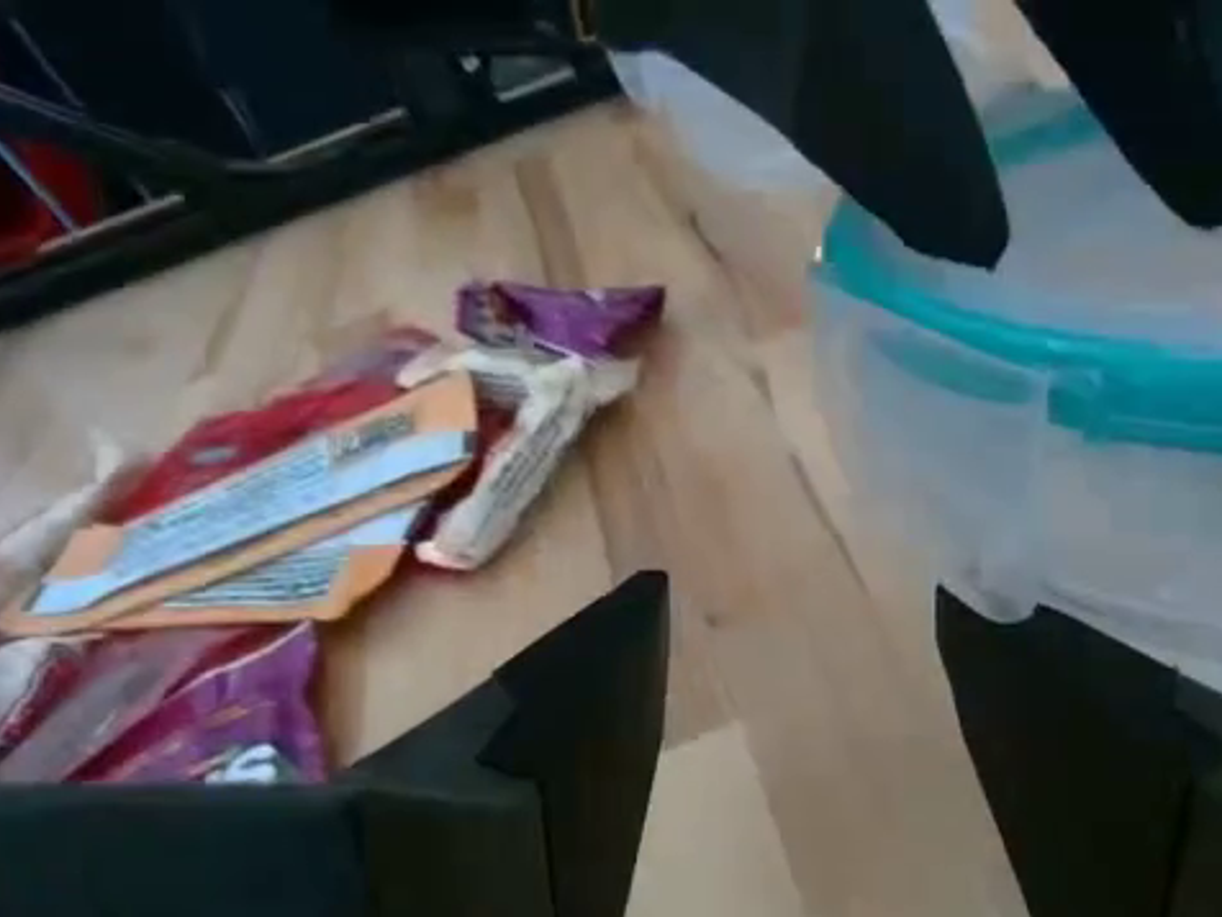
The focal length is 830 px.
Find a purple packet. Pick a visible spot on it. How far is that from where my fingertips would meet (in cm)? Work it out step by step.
Where the fingertips would meet: pixel (809, 608), depth ≈ 10.9 cm
Purple packet: pixel (589, 322), depth ≈ 27.9 cm
Forward = object depth − fingertip depth = 27.9 − 10.9 = 17.0 cm
Right of the fingertips ≈ -5.7 cm
Down from the fingertips ≈ -6.7 cm
Straight-line distance = √(forward² + right² + down²) = √(17.0² + (-5.7)² + (-6.7)²) = 19.1 cm
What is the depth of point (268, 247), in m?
0.516
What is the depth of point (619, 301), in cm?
29.2
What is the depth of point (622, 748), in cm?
7.9
